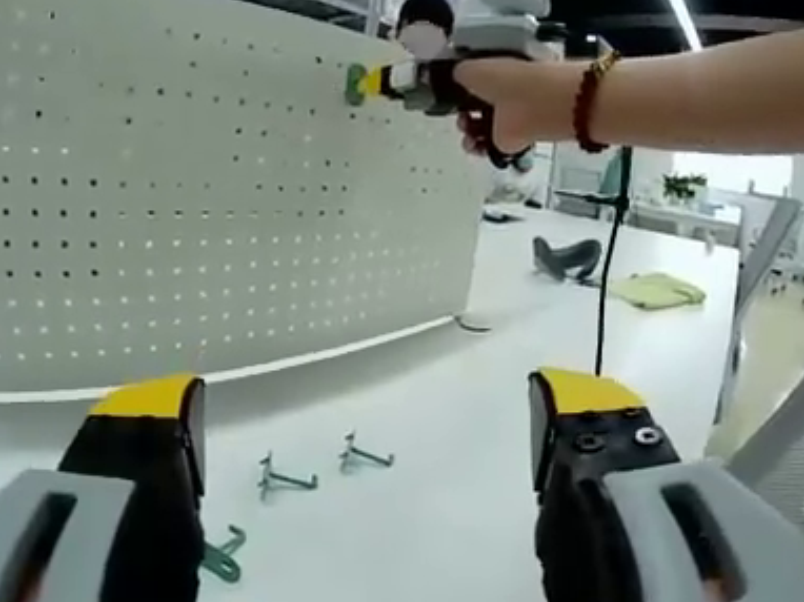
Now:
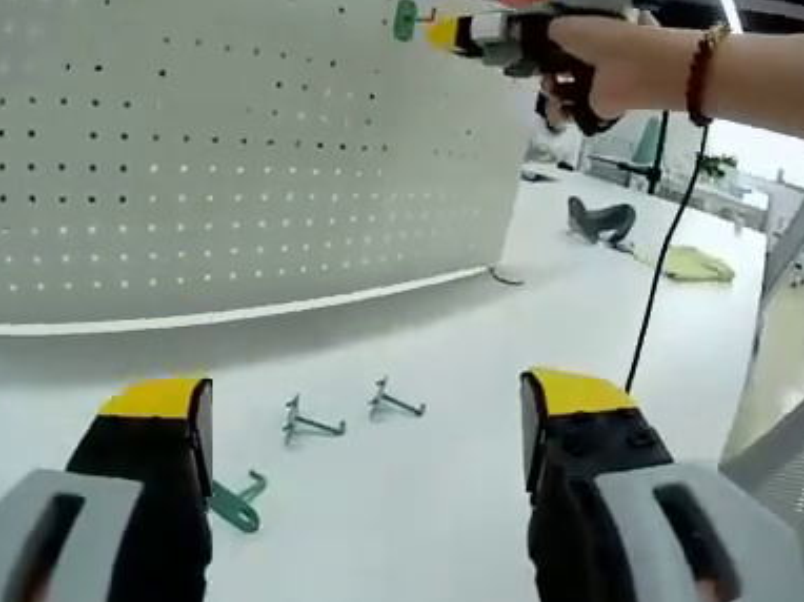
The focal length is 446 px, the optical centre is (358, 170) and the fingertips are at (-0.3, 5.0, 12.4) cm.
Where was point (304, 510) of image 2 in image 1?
[282, 560]
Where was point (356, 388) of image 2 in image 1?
[326, 443]
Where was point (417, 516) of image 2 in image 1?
[392, 560]
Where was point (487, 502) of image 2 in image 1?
[465, 544]
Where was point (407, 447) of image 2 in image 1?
[379, 497]
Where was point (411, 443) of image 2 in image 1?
[383, 493]
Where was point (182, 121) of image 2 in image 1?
[145, 197]
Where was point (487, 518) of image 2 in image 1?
[466, 560]
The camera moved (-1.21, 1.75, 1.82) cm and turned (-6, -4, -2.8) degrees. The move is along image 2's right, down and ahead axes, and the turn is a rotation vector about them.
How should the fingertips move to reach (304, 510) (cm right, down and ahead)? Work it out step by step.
Same point in image 1: (282, 560)
Lens distortion: too large to triangulate
Estimated depth: about 20.8 cm
Right of the camera: about -3.3 cm
Down from the camera: about 20.3 cm
Offset = (right, down, depth) - fingertips = (-3.3, 20.3, 20.8) - (-0.3, 5.0, 12.4) = (-3.0, 15.3, 8.4) cm
Between the fingers? no
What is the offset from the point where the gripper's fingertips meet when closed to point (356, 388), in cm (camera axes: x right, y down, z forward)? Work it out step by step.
Same point in image 1: (326, 443)
Lens distortion: too large to triangulate
Estimated depth: about 33.9 cm
Right of the camera: about -0.2 cm
Down from the camera: about 18.1 cm
Offset = (right, down, depth) - fingertips = (-0.2, 18.1, 33.9) - (-0.3, 5.0, 12.4) = (0.1, 13.1, 21.5) cm
Between the fingers? no
